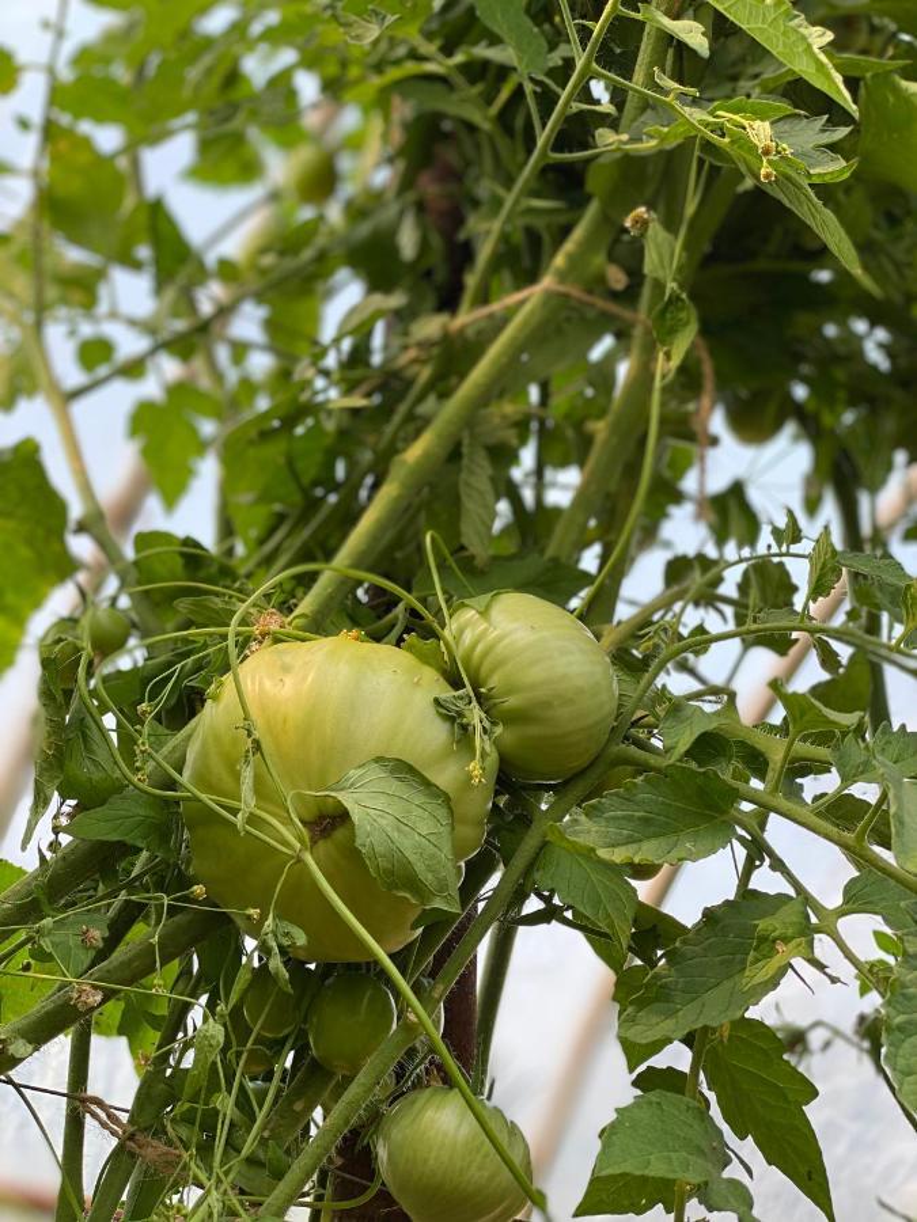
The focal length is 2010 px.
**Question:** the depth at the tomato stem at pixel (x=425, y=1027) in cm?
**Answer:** 58.2 cm

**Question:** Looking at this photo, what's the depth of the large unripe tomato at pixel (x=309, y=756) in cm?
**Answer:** 61.6 cm

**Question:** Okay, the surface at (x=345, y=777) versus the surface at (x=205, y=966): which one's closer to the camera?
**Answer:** The surface at (x=345, y=777)

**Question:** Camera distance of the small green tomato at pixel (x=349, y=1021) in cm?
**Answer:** 63.4 cm

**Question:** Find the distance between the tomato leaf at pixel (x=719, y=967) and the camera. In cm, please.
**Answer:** 60.0 cm

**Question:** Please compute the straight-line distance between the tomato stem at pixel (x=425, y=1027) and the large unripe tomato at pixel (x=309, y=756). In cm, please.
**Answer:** 9.1 cm

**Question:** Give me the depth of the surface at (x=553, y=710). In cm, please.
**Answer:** 62.7 cm

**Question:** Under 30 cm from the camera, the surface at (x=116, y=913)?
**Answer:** No

